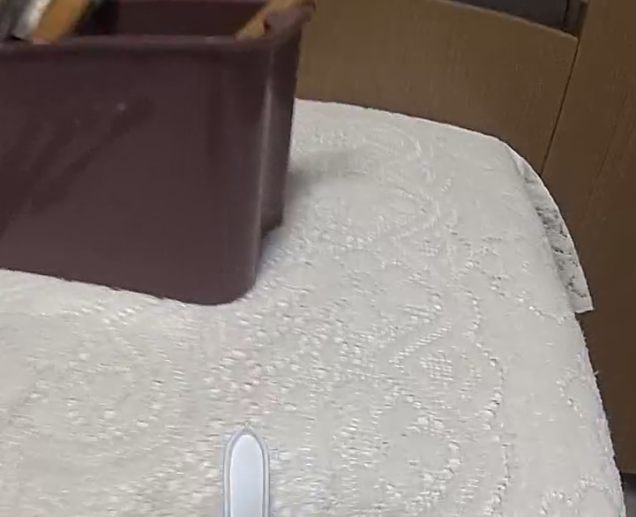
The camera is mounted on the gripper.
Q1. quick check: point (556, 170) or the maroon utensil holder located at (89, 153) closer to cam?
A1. maroon utensil holder located at (89, 153)

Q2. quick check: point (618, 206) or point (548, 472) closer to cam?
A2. point (548, 472)

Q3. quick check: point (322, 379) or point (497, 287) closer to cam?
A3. point (322, 379)

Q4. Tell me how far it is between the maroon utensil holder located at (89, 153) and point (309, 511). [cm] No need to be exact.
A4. 14

